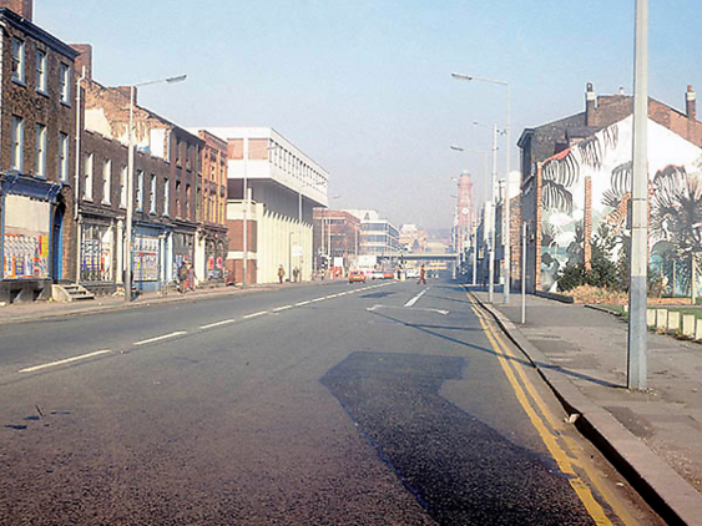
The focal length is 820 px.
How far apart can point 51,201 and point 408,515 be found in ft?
102

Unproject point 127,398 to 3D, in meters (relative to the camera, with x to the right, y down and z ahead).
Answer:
(-2.38, 1.45, 8.83)

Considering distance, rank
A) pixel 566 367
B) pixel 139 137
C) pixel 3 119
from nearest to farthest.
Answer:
pixel 566 367
pixel 3 119
pixel 139 137

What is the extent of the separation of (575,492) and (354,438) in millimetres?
2127

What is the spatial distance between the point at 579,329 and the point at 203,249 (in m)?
39.7

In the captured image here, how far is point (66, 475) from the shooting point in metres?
5.62

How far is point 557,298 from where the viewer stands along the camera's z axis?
3980 cm

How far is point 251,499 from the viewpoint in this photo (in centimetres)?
511

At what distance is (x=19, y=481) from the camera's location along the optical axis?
544 cm

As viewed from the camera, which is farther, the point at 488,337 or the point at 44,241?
the point at 44,241

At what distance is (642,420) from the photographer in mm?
7812

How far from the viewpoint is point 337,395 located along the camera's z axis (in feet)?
30.6

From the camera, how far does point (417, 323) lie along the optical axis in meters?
22.0

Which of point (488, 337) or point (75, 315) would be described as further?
point (75, 315)

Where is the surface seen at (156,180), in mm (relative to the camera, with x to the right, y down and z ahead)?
(-11203, -4778, 47609)

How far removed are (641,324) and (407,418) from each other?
3203 mm

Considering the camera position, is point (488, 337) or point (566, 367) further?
point (488, 337)

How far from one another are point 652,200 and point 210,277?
2977 centimetres

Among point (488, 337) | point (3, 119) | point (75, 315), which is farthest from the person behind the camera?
point (3, 119)

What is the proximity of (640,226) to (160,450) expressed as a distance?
5.98 metres

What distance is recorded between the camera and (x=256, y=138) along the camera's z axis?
7642 centimetres

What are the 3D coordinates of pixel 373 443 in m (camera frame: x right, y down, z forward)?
(0.19, 1.50, 6.84)

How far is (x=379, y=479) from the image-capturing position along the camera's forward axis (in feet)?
18.6
